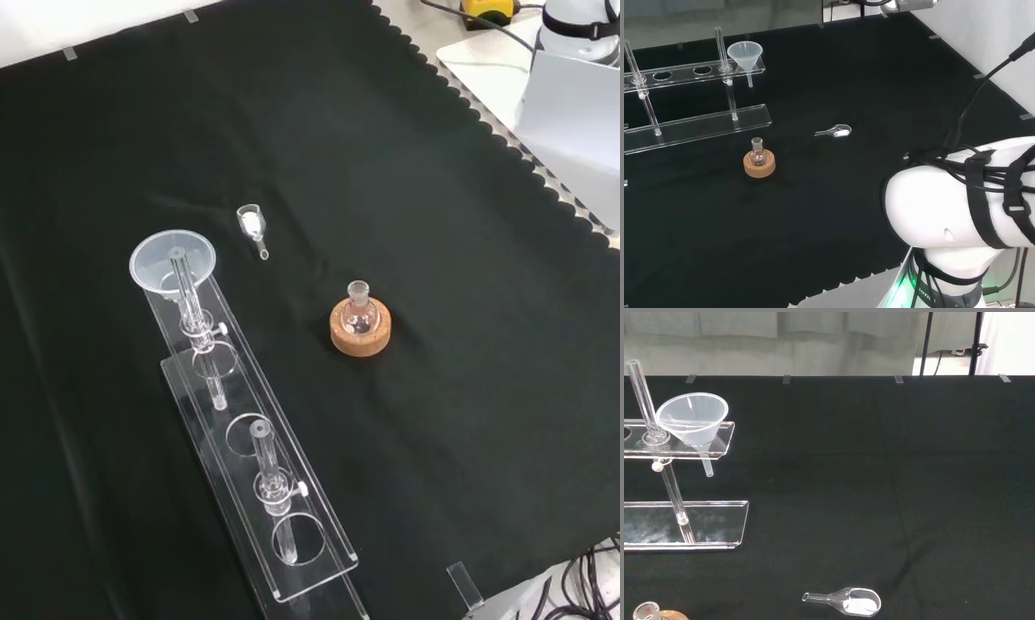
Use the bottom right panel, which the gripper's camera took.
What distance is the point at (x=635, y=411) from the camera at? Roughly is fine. 91 centimeters.
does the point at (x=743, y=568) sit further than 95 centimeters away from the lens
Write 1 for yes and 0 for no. 0
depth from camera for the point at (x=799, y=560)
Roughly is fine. 60 centimeters.
